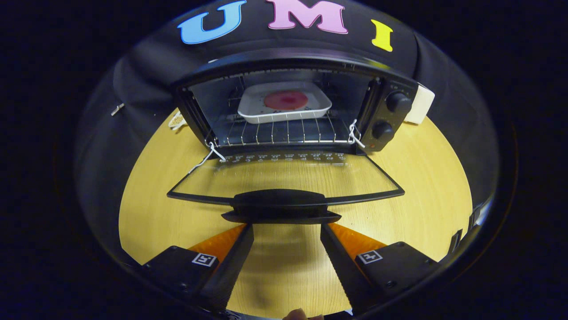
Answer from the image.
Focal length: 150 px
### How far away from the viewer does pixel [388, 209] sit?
18.3 cm

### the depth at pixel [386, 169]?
22.5 cm

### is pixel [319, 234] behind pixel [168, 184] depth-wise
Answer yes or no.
no

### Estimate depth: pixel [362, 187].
20.8 cm

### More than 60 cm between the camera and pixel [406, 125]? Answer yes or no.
no

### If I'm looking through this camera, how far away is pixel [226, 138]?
23.1 cm

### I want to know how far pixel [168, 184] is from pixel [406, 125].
62.9 cm

